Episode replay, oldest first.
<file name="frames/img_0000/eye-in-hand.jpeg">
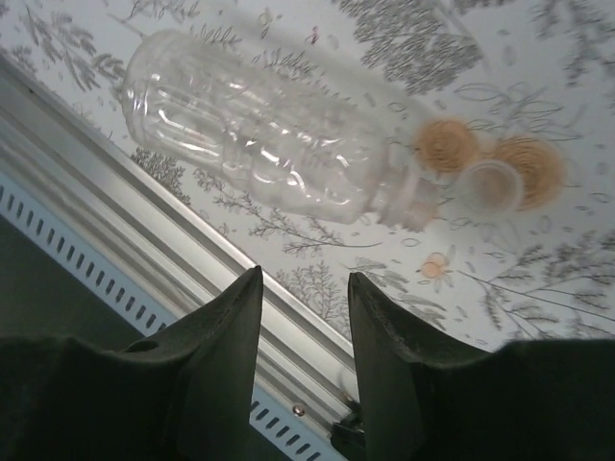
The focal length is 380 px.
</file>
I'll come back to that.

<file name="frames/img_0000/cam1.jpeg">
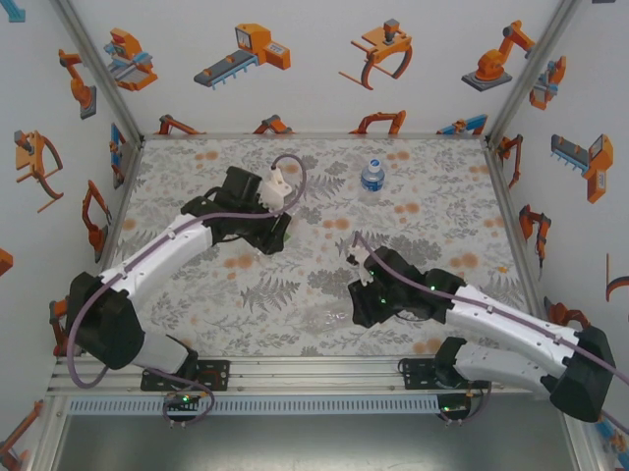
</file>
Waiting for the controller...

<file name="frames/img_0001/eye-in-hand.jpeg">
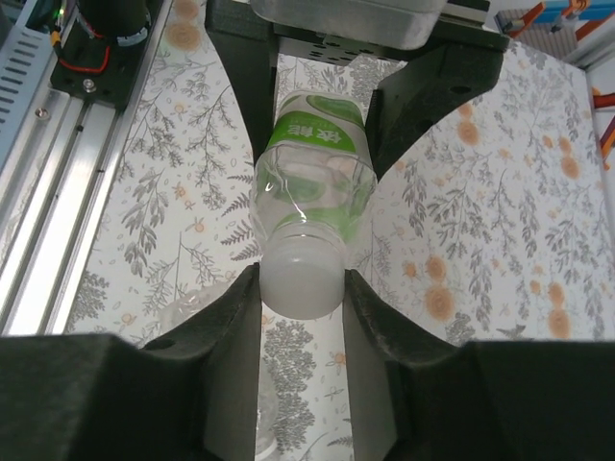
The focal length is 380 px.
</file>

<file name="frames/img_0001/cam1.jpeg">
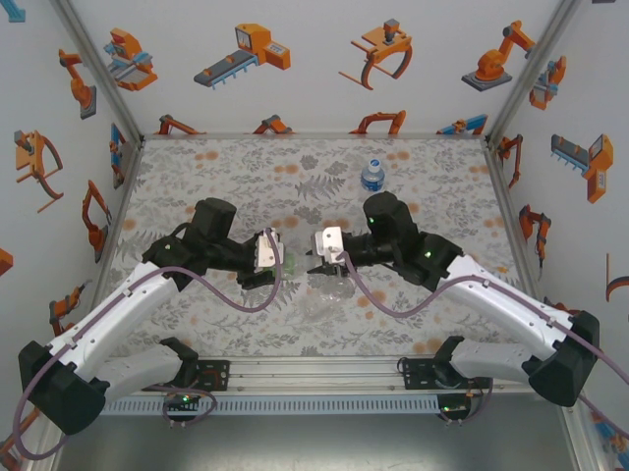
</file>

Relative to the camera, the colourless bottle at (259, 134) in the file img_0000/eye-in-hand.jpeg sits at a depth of 23.2 centimetres.
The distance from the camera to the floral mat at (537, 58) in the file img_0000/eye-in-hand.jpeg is 17.9 centimetres.
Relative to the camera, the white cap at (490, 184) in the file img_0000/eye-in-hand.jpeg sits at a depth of 20.3 centimetres.
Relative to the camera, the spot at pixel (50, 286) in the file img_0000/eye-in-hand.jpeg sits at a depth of 33.6 centimetres.
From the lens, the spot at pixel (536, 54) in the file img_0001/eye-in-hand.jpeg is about 66.9 centimetres away.
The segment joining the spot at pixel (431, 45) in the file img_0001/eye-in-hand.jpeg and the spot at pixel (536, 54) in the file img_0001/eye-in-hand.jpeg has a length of 69.0 centimetres.
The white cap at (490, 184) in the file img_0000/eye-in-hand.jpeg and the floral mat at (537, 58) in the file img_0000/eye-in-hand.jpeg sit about 6.4 centimetres from each other.
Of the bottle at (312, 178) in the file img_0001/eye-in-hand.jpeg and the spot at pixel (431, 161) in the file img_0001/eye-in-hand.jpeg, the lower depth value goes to the bottle at (312, 178) in the file img_0001/eye-in-hand.jpeg.
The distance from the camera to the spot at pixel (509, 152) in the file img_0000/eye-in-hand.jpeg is 19.6 centimetres.
